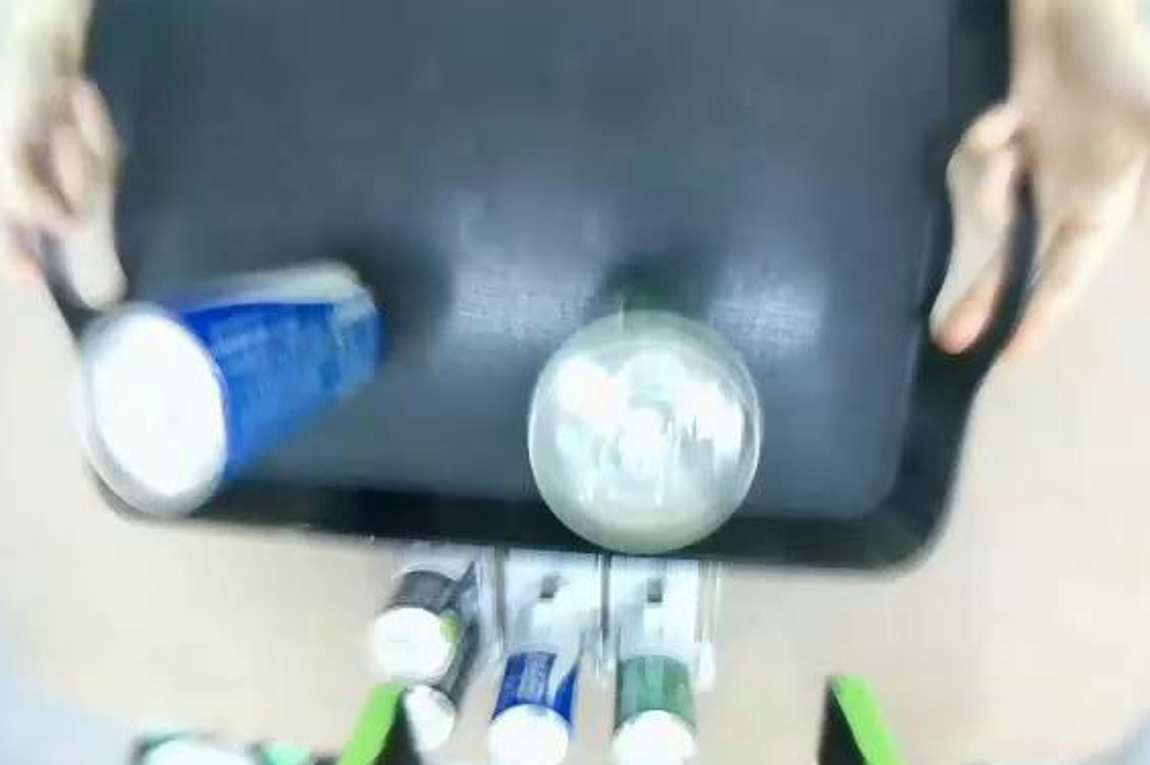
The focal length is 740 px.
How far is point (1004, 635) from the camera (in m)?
0.56
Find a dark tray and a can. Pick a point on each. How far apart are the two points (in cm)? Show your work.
Dark tray: pixel (564, 100), depth ≈ 32.3 cm
Can: pixel (534, 721), depth ≈ 41.3 cm
Offset across the image ≈ 32.4 cm
Depth offset = 41.3 - 32.3 = 9.0 cm
Straight-line distance = √(offset across the image² + depth offset²) = √(32.4² + 9.0²) = 33.6 cm
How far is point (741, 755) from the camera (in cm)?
59.6
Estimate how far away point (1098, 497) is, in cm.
52.3
